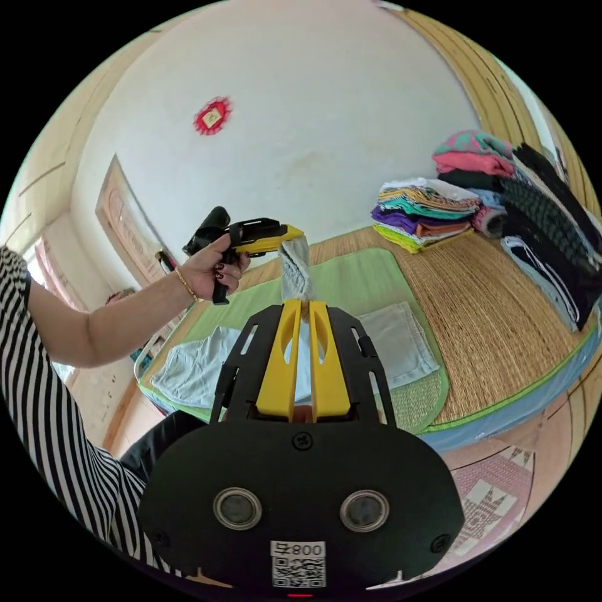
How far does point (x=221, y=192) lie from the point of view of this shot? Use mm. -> Close to 1134 millimeters.
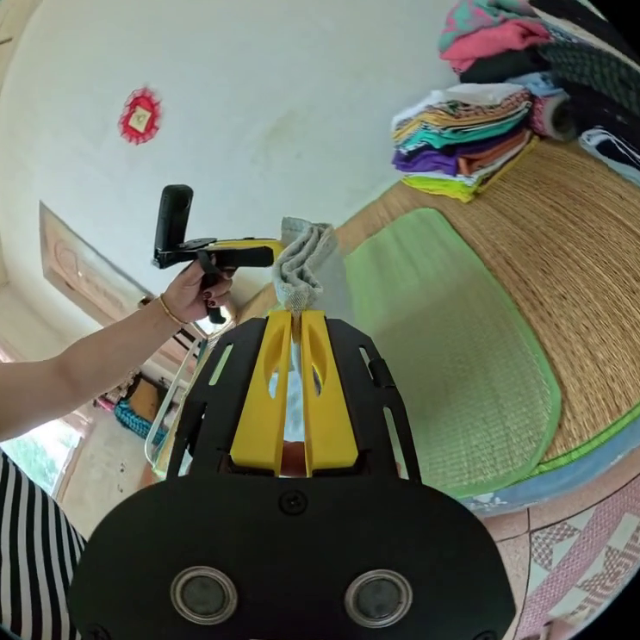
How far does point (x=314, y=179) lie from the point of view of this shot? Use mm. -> Close to 1122 millimeters.
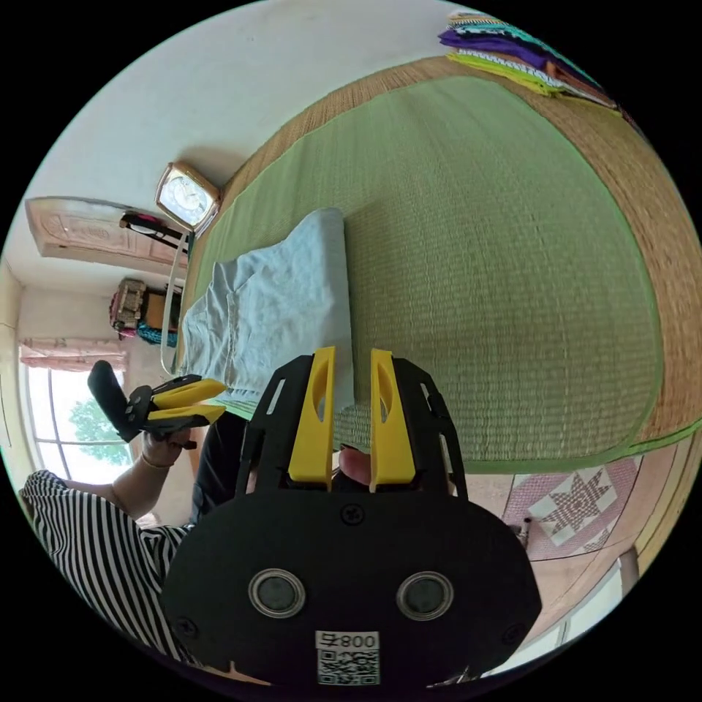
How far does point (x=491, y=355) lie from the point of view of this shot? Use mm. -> Close to 185 millimeters.
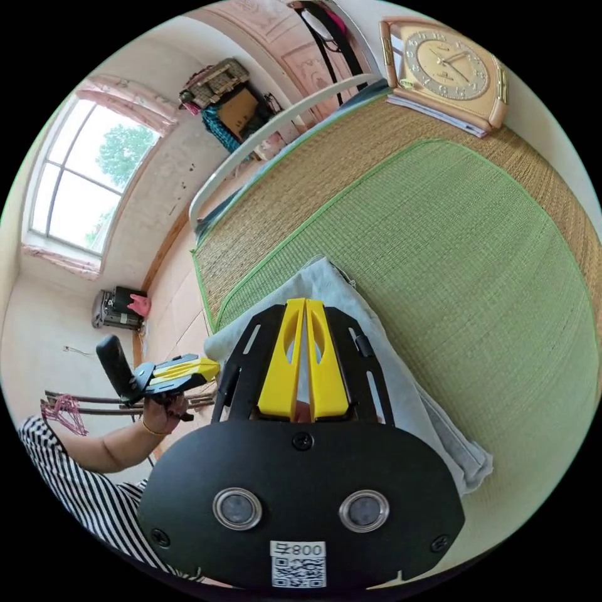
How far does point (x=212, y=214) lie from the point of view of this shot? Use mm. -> Close to 585 millimeters.
